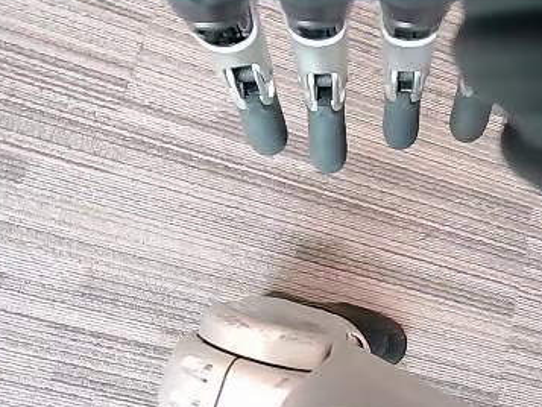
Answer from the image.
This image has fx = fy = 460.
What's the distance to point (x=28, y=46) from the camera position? It's 0.591 metres away.
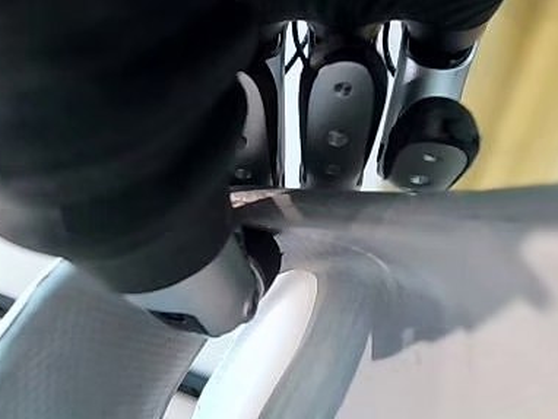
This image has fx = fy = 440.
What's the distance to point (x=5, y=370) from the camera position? It's 0.091 metres away.
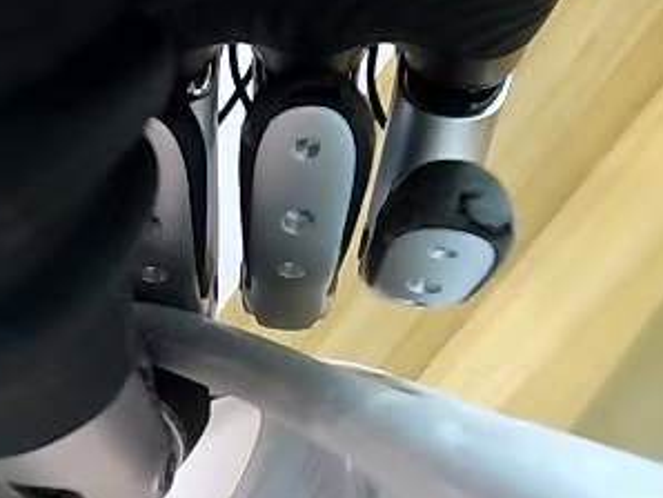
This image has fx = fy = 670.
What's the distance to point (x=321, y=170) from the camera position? It's 0.098 metres away.
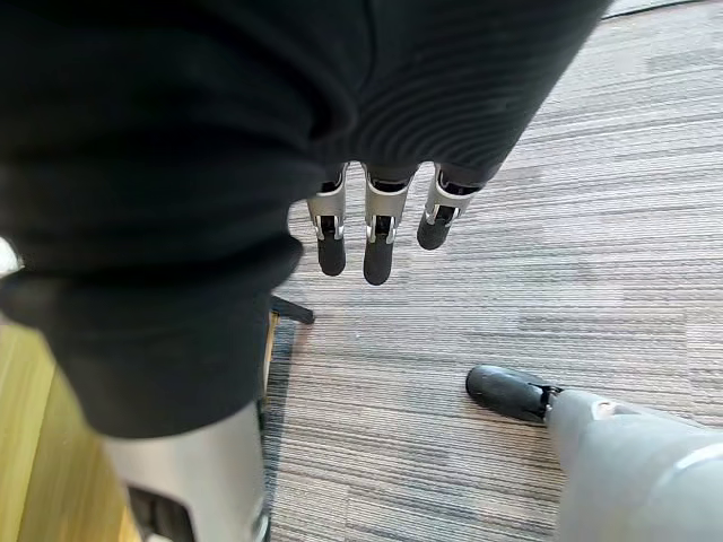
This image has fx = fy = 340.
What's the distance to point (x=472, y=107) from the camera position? It's 0.061 metres away.
